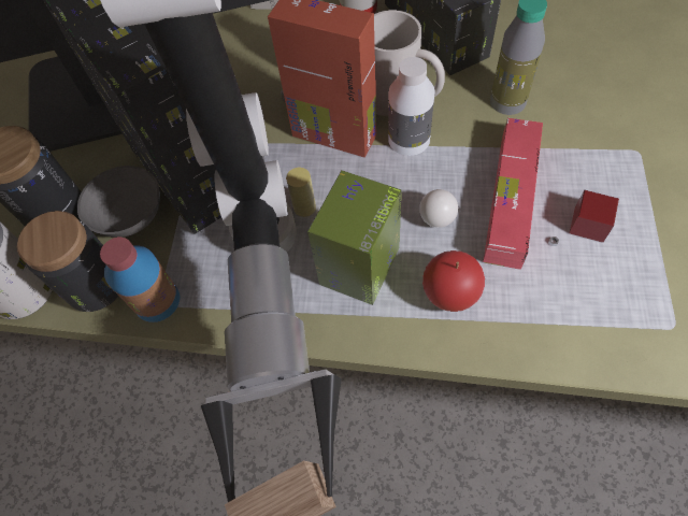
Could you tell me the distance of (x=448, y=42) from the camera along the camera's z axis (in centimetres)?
74.8

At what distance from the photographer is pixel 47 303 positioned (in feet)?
2.158

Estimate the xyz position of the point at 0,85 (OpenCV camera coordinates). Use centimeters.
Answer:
(-48.7, -24.5, 83.1)

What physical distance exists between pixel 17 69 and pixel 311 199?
1.674ft

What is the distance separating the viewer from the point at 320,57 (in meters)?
0.609

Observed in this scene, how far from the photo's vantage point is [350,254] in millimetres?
547

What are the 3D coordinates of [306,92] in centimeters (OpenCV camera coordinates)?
(-4.2, -18.7, 66.6)

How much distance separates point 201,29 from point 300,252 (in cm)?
33.6

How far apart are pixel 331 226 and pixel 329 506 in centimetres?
24.1

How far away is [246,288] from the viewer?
1.643 feet

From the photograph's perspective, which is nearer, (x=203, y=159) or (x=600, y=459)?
(x=203, y=159)

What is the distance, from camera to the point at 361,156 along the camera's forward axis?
72.6 cm

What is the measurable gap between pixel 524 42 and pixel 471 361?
0.356 meters

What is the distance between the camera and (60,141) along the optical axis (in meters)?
0.760

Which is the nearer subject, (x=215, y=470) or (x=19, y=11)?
(x=19, y=11)

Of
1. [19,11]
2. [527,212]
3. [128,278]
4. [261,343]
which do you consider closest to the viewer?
[261,343]

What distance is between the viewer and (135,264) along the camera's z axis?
561 mm

